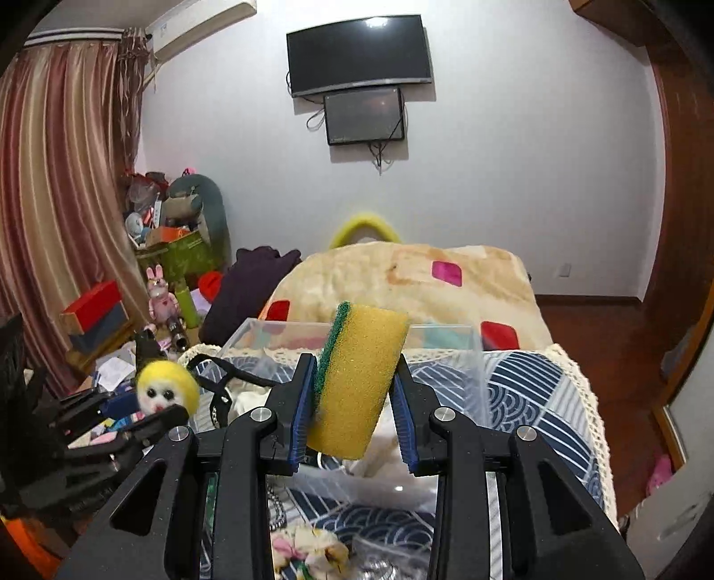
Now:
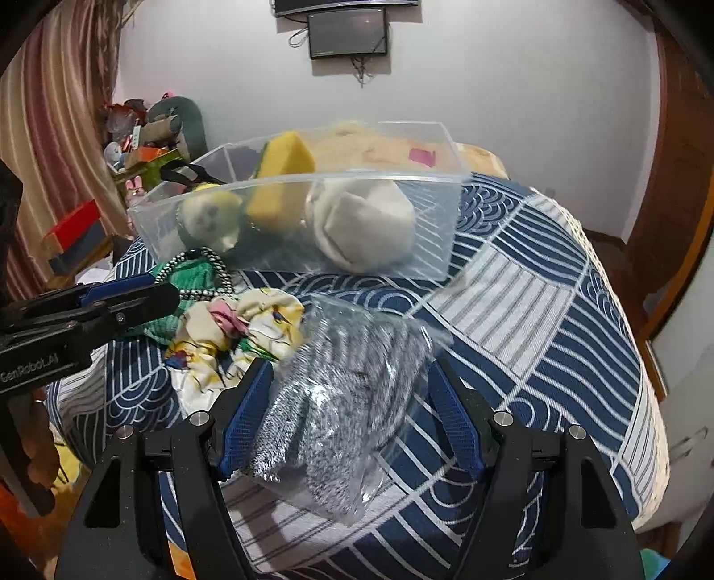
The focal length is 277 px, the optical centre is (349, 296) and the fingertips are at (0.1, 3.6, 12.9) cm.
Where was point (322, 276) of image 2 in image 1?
[359, 508]
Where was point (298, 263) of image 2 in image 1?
[339, 491]
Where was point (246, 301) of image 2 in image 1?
[303, 542]
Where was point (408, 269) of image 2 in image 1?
[432, 504]
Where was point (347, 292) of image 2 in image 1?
[380, 527]
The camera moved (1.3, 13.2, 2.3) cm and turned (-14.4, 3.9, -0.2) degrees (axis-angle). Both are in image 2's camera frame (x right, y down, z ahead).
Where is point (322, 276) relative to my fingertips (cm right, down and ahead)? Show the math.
Match in image 1: (359, 508)
Lens distortion: too large to triangulate
Estimated depth ≈ 18.6 cm
Right of the camera = (x − centre x) × depth / focal length = (322 − 349) × 18.6 / 277 = -1.8 cm
Down from the camera = (y − centre y) × depth / focal length = (276 − 296) × 18.6 / 277 = -1.3 cm
Offset = (right, down, depth) − fingertips = (-1.8, -1.3, 18.6) − (0.1, 3.6, 12.9) = (-1.9, -4.9, 5.7) cm
Between the fingers? no
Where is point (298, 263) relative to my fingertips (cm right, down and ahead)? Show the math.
Match in image 1: (339, 491)
Lens distortion: too large to triangulate
Estimated depth ≈ 18.5 cm
Right of the camera = (x − centre x) × depth / focal length = (298 − 349) × 18.5 / 277 = -3.4 cm
Down from the camera = (y − centre y) × depth / focal length = (263 − 296) × 18.5 / 277 = -2.2 cm
Offset = (right, down, depth) − fingertips = (-3.4, -2.2, 18.5) − (0.1, 3.6, 12.9) = (-3.5, -5.8, 5.6) cm
Between the fingers? no
